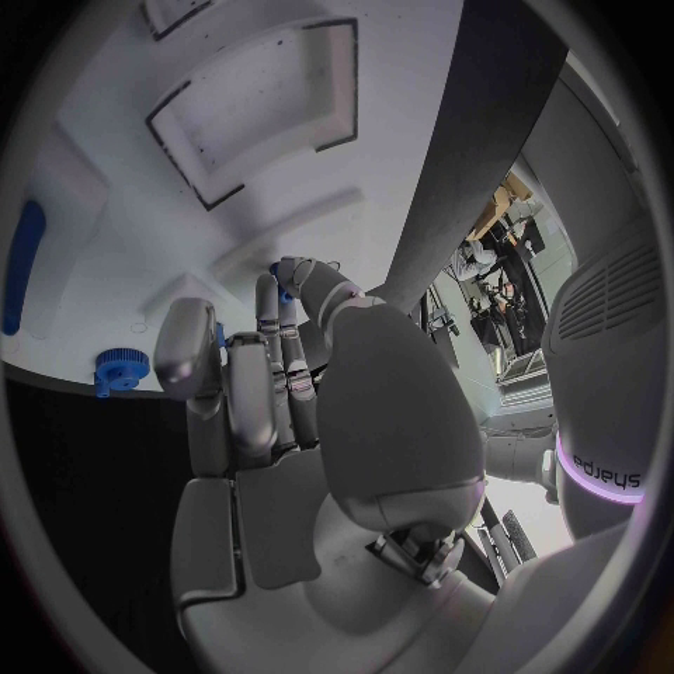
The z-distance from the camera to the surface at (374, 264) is 20.3 centimetres.
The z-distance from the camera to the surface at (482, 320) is 225.3 centimetres.
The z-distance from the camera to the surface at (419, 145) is 9.0 centimetres.
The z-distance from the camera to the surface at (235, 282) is 12.5 centimetres.
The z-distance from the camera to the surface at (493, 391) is 231.7 centimetres.
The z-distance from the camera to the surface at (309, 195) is 9.8 centimetres.
